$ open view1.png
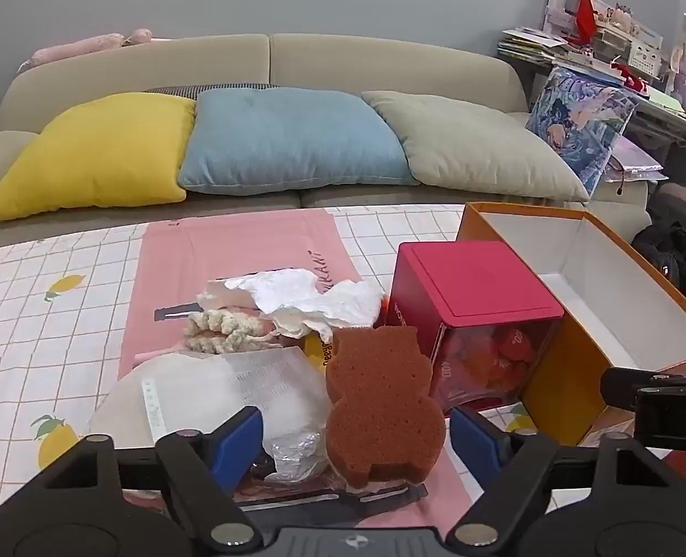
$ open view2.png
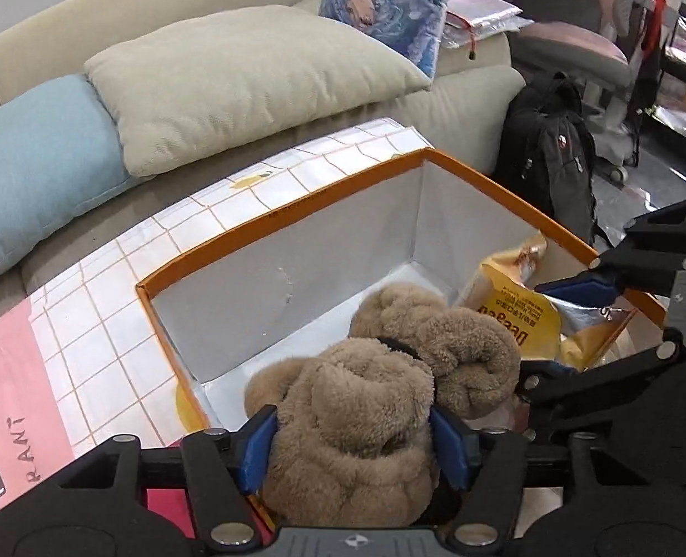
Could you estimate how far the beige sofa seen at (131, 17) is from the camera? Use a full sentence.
Judging by eye, the beige sofa seen at (131, 17) is 82.6 centimetres from the camera.

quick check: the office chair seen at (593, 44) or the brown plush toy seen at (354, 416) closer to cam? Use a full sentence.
Between the office chair seen at (593, 44) and the brown plush toy seen at (354, 416), the one that comes first in depth is the brown plush toy.

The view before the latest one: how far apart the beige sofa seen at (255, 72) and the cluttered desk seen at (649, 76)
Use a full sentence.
In the real scene, the beige sofa seen at (255, 72) and the cluttered desk seen at (649, 76) are separated by 176.4 centimetres, point to point.

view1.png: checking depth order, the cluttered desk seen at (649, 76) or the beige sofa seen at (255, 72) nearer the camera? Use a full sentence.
Looking at the cluttered desk seen at (649, 76) and the beige sofa seen at (255, 72), the camera sits closer to the beige sofa.

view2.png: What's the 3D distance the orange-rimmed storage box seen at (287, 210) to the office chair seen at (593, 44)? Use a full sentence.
The straight-line distance between the orange-rimmed storage box seen at (287, 210) and the office chair seen at (593, 44) is 139.7 centimetres.

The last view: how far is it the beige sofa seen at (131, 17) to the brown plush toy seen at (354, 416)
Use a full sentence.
The 3D distance between the beige sofa seen at (131, 17) and the brown plush toy seen at (354, 416) comes to 116.9 centimetres.

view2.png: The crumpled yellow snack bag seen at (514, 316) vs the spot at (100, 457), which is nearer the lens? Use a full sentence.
Of the crumpled yellow snack bag seen at (514, 316) and the spot at (100, 457), the one in front from the camera's view is the spot at (100, 457).

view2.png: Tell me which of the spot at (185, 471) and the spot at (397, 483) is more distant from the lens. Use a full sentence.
Of the spot at (185, 471) and the spot at (397, 483), the one sitting further away is the spot at (397, 483).

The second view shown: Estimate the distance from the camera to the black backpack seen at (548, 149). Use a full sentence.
Along the camera's viewing axis, the black backpack seen at (548, 149) is 70.6 centimetres out.

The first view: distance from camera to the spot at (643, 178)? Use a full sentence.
Measured from the camera, the spot at (643, 178) is 94.9 centimetres away.

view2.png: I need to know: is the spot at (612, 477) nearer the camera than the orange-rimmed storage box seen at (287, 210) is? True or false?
True.

